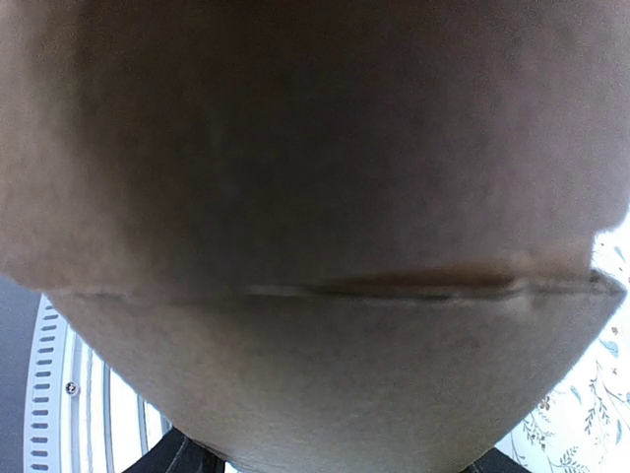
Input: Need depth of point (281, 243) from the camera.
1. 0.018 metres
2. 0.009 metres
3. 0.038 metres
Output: 3
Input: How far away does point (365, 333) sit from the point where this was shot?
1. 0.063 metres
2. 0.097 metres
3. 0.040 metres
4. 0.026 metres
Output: 3
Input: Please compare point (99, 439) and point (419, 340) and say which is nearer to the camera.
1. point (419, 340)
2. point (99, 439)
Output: 1
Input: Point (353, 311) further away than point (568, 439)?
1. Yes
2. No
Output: 2
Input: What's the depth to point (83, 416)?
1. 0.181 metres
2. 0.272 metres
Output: 1
